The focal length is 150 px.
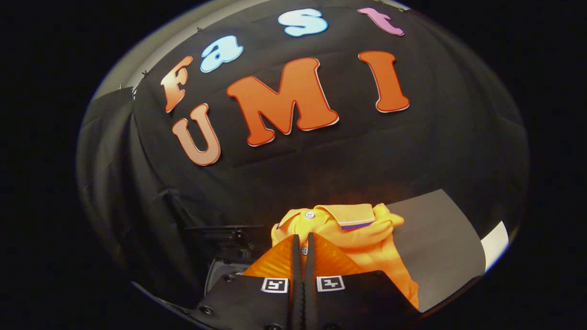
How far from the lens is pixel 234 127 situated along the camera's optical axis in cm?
60.9

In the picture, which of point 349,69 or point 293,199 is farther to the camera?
point 293,199

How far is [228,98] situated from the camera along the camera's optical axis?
55.6 centimetres

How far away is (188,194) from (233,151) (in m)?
0.538

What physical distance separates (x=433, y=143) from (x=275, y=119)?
2.362ft

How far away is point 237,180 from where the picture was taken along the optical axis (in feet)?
2.384

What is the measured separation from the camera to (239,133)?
2.027 feet

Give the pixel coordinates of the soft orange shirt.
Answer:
(361, 236)

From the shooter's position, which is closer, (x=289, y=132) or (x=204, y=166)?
(x=289, y=132)

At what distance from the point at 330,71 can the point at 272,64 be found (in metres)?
0.223

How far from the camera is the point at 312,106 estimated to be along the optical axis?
527 mm

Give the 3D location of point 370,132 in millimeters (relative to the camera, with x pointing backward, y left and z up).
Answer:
(-531, -295, 148)

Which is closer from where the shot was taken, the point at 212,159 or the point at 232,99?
the point at 232,99

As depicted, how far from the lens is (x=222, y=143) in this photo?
0.652m

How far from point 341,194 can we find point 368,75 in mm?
596

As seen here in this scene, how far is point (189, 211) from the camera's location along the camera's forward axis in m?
0.814

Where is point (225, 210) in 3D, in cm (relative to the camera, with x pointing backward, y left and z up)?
(-84.1, 42.0, -31.2)

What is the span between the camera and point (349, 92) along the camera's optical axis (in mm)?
481

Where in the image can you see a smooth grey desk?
[438,233]
